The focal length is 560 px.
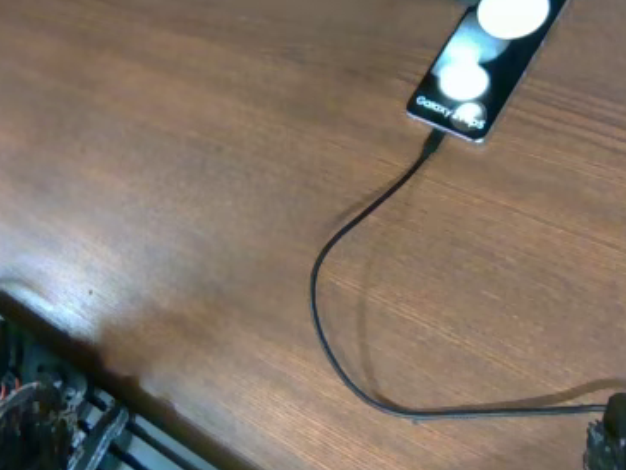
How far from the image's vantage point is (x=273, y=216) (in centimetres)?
46.2

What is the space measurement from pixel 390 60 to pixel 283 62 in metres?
0.101

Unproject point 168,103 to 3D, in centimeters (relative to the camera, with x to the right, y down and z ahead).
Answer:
(-13.8, -12.7, 54.0)

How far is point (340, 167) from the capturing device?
45.5 centimetres

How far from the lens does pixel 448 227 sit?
1.344ft

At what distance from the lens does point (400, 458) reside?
37.4 centimetres

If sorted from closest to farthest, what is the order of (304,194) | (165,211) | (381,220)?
(381,220) < (304,194) < (165,211)

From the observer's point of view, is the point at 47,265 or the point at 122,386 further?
the point at 47,265

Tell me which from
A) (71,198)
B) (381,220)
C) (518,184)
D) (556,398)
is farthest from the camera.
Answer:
(71,198)

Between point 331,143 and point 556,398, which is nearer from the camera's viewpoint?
point 556,398

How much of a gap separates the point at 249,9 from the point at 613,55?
33.4 centimetres

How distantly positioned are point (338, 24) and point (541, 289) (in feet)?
0.964

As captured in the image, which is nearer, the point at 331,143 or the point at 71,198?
the point at 331,143

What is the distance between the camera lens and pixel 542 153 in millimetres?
403

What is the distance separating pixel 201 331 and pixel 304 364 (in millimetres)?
92

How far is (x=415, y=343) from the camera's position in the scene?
15.47 inches

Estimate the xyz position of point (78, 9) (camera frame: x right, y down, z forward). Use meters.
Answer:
(-0.266, -0.257, 0.631)

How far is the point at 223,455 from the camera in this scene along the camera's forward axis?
1.362ft

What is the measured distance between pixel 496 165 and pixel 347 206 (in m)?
0.119

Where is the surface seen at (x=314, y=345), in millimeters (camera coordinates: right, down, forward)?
(2, 82, 417)

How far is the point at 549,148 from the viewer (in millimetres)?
402

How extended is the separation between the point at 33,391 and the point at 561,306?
0.349m

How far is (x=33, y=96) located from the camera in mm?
608
